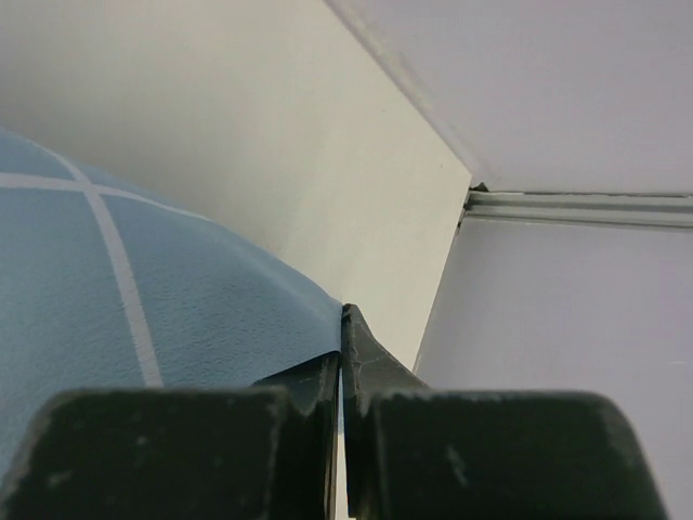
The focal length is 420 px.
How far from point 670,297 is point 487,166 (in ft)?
0.827

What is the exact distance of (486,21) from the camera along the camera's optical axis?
33.3 cm

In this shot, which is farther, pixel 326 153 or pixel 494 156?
pixel 494 156

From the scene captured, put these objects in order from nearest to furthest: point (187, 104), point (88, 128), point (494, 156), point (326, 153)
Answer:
1. point (88, 128)
2. point (187, 104)
3. point (326, 153)
4. point (494, 156)

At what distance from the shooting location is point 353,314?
5.16 inches

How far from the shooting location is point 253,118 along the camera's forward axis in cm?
32.6

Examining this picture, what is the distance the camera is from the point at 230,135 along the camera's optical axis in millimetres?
314

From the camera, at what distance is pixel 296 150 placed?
35.9 cm

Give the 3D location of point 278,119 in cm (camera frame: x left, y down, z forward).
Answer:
(5.5, -11.5, 34.3)

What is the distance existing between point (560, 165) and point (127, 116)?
0.450 metres

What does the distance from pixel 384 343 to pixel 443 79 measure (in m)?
0.288

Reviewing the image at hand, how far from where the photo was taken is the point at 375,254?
45.2 cm

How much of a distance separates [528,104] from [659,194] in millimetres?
205

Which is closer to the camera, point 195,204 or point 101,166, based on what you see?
point 101,166

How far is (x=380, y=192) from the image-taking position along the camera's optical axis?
1.465 feet

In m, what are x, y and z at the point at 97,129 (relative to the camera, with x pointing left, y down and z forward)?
(0.149, -0.079, 0.252)

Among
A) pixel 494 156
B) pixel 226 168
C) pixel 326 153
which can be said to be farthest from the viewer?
pixel 494 156

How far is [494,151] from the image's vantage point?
0.511 m

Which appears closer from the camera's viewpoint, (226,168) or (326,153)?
(226,168)

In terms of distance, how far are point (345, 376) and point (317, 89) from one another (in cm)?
33.3

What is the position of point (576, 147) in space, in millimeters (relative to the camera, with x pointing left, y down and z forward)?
(-247, -122, 450)

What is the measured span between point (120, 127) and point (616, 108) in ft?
1.323

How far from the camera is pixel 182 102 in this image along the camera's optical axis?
28.5 cm
